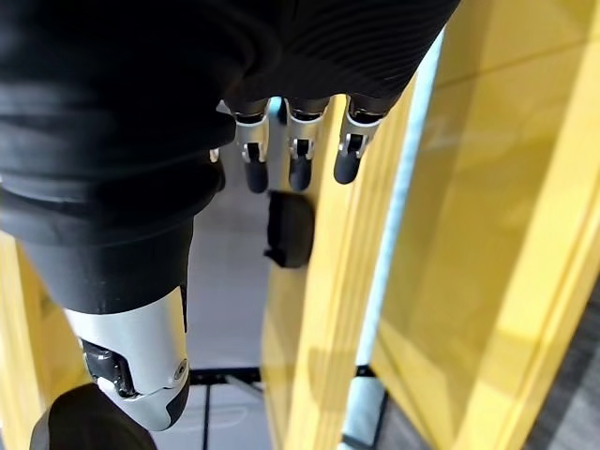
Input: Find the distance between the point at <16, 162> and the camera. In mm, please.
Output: Its depth is about 45 millimeters.
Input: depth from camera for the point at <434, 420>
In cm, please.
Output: It's 48.0 centimeters away.
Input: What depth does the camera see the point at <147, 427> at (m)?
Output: Somewhere near 0.090 meters.
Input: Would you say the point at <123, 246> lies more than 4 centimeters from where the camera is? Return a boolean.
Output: True
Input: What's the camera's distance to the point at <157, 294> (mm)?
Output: It's roughly 68 millimeters from the lens.
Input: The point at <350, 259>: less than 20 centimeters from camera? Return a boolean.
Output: False
